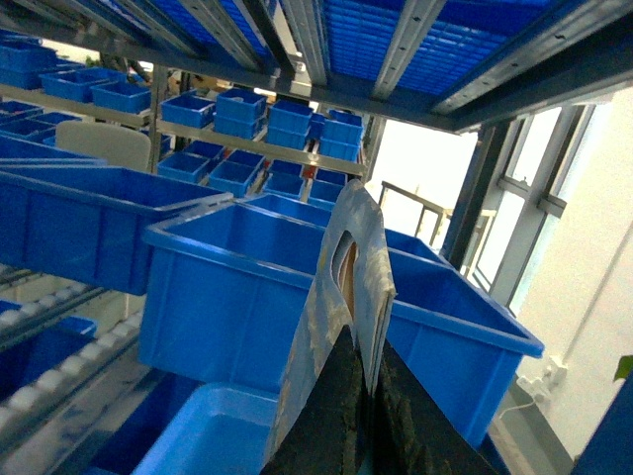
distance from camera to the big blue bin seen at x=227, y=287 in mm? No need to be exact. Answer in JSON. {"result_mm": 412}
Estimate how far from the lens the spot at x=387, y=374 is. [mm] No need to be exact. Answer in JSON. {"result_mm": 76}
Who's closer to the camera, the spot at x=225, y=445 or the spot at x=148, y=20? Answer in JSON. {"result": "spot at x=225, y=445"}
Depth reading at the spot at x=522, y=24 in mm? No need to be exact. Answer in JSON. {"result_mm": 453}
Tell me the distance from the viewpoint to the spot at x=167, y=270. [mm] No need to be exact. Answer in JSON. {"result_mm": 409}
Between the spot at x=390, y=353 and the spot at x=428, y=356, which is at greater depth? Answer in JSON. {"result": "spot at x=428, y=356"}
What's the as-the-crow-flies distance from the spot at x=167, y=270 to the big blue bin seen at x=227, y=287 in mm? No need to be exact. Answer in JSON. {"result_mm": 65}
